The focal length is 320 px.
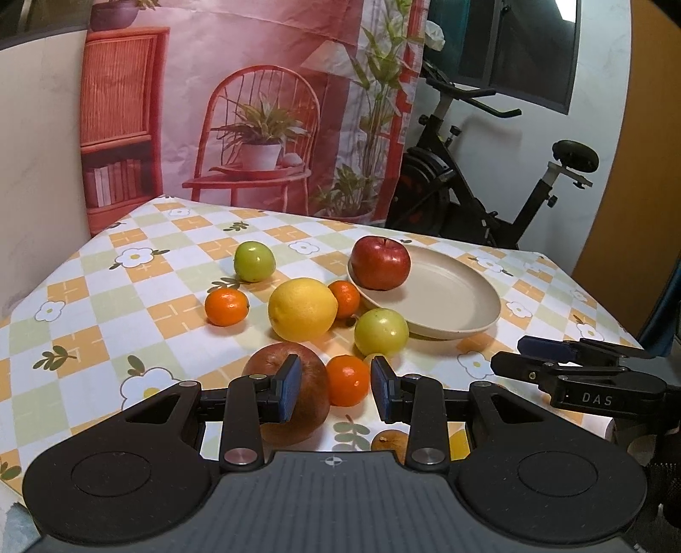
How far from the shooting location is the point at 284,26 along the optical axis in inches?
27.14

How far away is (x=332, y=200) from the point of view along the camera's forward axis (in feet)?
3.949

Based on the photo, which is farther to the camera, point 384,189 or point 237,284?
point 384,189

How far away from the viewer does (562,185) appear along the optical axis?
45.21 inches

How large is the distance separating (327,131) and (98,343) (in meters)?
1.005

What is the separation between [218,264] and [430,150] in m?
1.274

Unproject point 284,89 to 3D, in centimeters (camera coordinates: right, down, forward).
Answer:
(-15.0, -59.5, 82.0)

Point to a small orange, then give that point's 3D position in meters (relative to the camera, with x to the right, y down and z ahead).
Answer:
(347,380), at (0.010, 0.066, 0.220)

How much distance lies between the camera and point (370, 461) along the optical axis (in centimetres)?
5.9

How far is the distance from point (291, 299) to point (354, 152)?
104.3 centimetres

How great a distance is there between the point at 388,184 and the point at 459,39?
1152 mm

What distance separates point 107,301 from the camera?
0.914 feet

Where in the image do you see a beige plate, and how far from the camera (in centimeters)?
(464,298), 39.1 centimeters

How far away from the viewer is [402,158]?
1329 mm

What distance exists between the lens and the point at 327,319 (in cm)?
27.3

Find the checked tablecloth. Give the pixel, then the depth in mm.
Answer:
(107,315), 261 mm

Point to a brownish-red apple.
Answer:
(307, 379)

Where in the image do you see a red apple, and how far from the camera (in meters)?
(381,264), 0.343 meters

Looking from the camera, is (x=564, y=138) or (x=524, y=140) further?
(x=524, y=140)

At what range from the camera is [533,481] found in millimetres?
45

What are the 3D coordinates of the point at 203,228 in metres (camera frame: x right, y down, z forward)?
(-0.203, -0.091, 0.462)

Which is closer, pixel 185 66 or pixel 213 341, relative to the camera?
pixel 213 341
